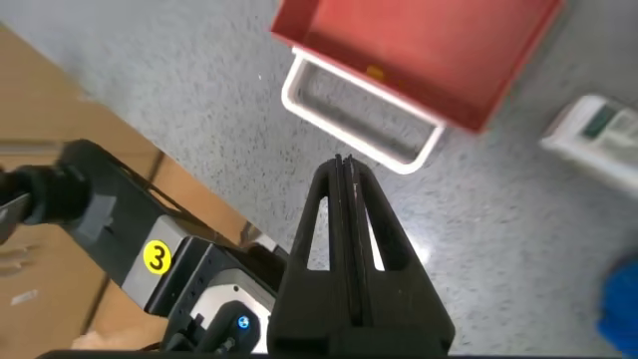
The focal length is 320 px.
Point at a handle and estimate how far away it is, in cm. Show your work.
Location: (309, 114)
Edge pixels: (286, 77), (430, 151)
Size in pixels = sqrt((430 - 286)^2 + (151 - 77)^2) = 162 px
Physical size ≈ 14.9 cm
Depth = focal length * physical size / size in pixels = 320 * 14.9 / 162 = 29.4 cm
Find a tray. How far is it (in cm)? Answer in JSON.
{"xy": [435, 54], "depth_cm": 29.2}
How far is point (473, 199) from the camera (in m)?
0.293
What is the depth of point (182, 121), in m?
0.406
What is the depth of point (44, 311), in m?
1.382
